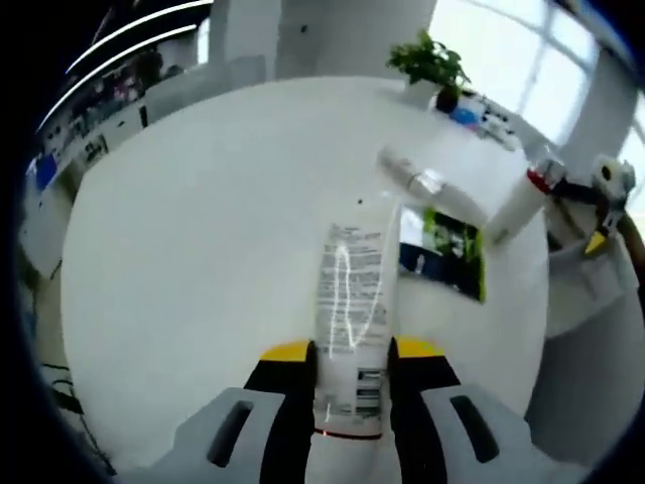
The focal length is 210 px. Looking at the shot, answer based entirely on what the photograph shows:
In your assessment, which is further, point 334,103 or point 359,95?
point 359,95

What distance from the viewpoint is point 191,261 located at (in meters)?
0.185

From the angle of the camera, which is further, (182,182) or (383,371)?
(182,182)

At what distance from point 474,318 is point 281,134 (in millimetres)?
432

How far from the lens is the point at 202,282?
175mm

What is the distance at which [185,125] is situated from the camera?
39.8 cm

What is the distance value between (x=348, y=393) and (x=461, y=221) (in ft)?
0.867

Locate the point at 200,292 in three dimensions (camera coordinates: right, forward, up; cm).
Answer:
(-13.7, 16.8, -4.2)

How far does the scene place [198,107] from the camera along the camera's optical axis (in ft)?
1.641

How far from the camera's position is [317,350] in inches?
4.12

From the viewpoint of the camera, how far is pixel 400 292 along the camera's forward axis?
7.88 inches

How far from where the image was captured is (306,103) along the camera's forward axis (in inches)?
20.19

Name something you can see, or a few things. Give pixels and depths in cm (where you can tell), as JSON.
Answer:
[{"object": "black-and-green sachet", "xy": [442, 250], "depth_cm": 23.4}, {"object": "potted plant", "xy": [430, 66]}, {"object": "white pump bottle", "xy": [518, 207], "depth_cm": 18.9}, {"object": "silver-capped tube", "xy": [408, 176], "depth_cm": 29.0}, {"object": "round white table", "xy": [203, 252], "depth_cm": 19.4}, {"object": "white printed tube", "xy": [349, 324], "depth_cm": 11.0}]

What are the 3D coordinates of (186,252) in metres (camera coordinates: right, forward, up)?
(-0.173, 0.190, -0.004)

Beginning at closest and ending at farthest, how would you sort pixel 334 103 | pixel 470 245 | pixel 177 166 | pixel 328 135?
pixel 470 245 → pixel 177 166 → pixel 328 135 → pixel 334 103

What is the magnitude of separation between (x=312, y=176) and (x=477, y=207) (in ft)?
0.793

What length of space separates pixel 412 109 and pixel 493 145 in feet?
1.161

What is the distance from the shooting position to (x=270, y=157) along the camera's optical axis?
0.310m
